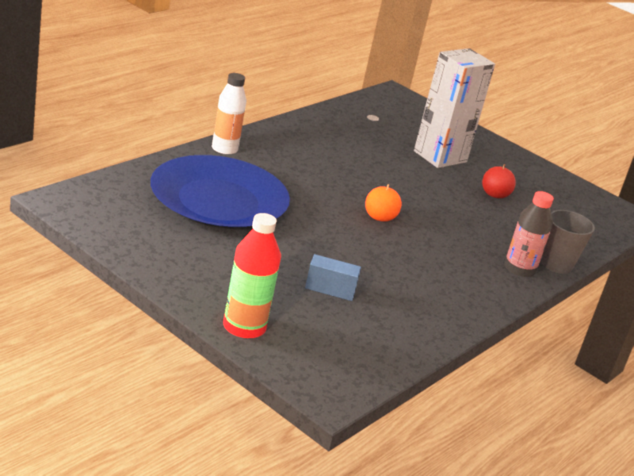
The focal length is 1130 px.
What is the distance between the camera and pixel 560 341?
10.851 ft

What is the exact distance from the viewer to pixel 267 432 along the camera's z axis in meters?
2.731

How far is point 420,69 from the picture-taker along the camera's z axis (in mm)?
4901

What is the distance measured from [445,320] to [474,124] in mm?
555

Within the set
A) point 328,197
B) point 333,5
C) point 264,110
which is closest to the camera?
point 328,197

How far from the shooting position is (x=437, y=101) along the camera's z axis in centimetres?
210.2

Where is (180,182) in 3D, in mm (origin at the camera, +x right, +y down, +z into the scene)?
(-228, -93, 1894)

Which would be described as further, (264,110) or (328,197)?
(264,110)

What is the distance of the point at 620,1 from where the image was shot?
629.6cm

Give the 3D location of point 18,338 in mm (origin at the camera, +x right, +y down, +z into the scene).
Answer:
(-751, 252, 2856)

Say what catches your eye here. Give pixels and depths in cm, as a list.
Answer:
- box (453, 107): 207.1 cm
- plate (219, 190): 190.2 cm

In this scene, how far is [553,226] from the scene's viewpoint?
6.073ft

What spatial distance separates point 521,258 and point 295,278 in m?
0.384

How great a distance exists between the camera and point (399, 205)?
1.901 metres

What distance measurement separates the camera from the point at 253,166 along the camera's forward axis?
195.5cm

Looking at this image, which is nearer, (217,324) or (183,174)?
(217,324)

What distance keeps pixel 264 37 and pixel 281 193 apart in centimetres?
308.1

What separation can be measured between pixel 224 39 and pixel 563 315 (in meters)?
2.057
